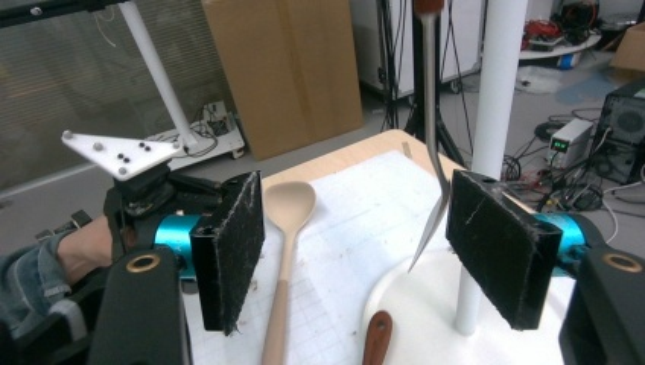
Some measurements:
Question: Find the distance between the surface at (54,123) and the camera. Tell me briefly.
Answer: Approximately 2.20 meters.

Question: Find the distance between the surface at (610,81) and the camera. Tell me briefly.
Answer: Approximately 2.08 meters.

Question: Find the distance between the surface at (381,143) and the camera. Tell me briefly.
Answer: Approximately 0.71 meters.

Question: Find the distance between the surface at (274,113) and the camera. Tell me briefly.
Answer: Approximately 1.91 meters.

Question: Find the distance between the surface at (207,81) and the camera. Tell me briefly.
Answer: Approximately 2.36 meters.

